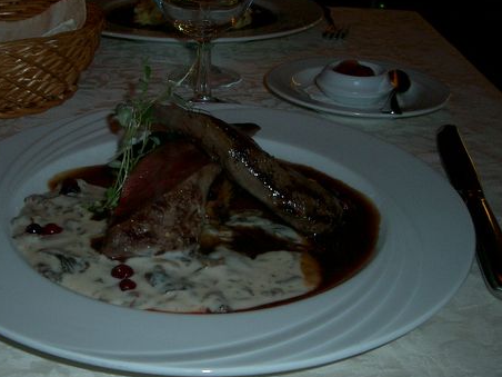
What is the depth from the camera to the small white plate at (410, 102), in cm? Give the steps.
Opposite edges: (265, 86), (450, 93)
Actual size across the line of sight ≈ 15.9 cm
Size in pixels = √((450 − 265)² + (93 − 86)²) = 185 px
Focal length ≈ 730 px
Distance from the camera = focal length × actual size / size in pixels = 730 × 15.9 / 185 = 62.7 cm
